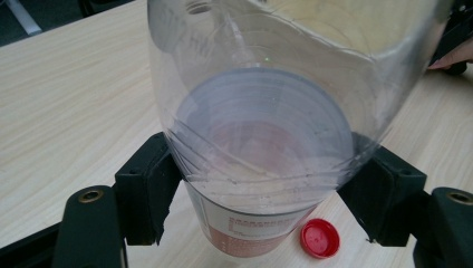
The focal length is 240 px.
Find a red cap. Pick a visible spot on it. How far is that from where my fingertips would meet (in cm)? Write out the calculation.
Where the fingertips would meet: at (257, 150), depth ≈ 11.4 cm
Red cap: at (319, 235), depth ≈ 21.8 cm
Forward = object depth - fingertip depth = 21.8 - 11.4 = 10.4 cm
Right of the fingertips ≈ 6.6 cm
Down from the fingertips ≈ 8.4 cm
Distance = √(forward² + right² + down²) = √(10.4² + 6.6² + 8.4²) = 14.9 cm
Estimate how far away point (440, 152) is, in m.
0.286
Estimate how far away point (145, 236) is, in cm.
7.4
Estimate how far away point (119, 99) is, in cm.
29.7
